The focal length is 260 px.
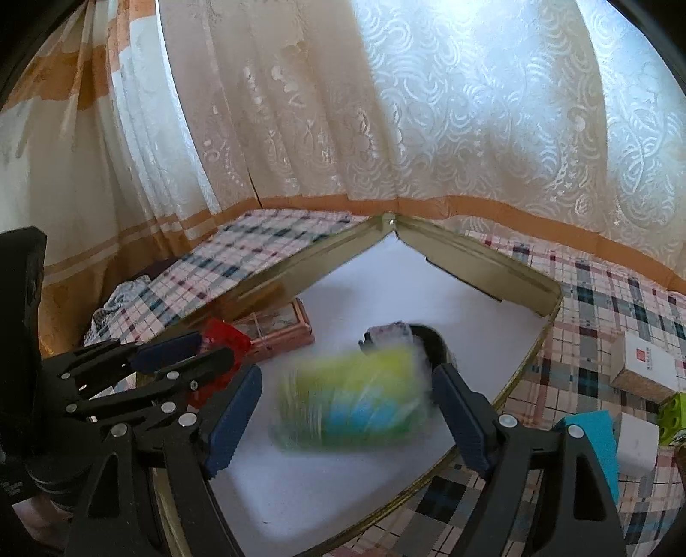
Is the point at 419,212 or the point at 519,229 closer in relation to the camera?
the point at 519,229

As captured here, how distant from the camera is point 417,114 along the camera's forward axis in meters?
0.244

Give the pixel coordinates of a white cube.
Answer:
[637, 446]

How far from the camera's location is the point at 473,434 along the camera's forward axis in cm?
6.9

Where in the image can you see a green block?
[675,416]

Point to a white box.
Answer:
(643, 364)

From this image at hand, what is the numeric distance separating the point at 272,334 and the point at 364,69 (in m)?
0.302

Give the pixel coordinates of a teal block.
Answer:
(596, 433)

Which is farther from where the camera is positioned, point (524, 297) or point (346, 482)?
point (524, 297)

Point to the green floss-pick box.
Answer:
(352, 407)

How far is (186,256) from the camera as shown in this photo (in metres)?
0.431

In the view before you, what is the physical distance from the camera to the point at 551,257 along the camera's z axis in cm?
23.8

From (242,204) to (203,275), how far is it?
249mm

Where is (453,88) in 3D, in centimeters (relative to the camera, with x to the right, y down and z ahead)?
(12.4, -23.9, 21.6)

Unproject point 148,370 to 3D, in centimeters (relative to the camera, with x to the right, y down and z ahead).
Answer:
(-12.9, 4.9, 13.2)

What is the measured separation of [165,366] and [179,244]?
34.06 inches

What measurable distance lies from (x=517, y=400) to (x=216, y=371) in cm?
19.5

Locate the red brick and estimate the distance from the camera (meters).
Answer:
(227,339), 0.161 meters

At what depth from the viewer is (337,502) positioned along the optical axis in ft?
0.372

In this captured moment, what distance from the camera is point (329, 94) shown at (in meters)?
0.267

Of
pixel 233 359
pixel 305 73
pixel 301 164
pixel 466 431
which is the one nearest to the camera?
pixel 466 431

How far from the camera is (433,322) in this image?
7.97 inches

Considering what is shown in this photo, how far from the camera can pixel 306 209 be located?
1.494 ft
